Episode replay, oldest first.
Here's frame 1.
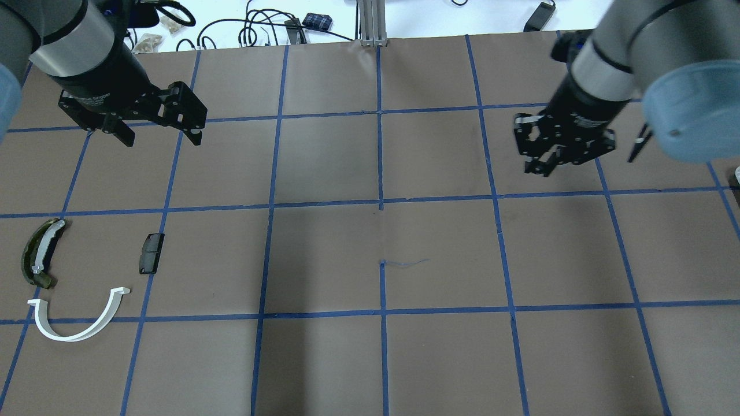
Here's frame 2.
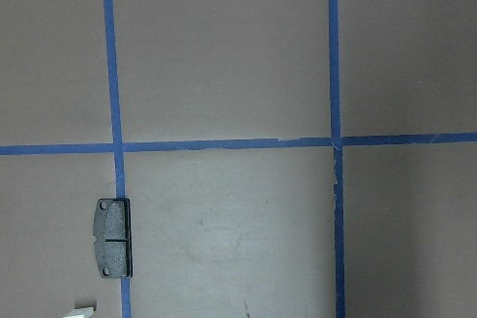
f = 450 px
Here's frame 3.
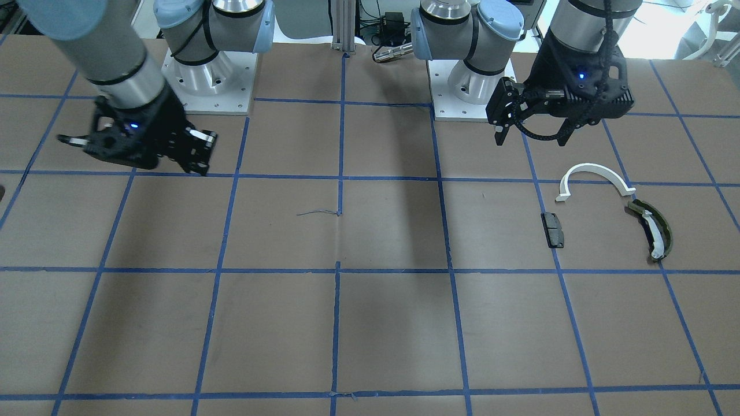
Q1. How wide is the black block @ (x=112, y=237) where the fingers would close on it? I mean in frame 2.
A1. about 43 mm

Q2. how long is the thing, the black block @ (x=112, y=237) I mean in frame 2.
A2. about 90 mm

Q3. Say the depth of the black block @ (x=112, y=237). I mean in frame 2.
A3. about 499 mm

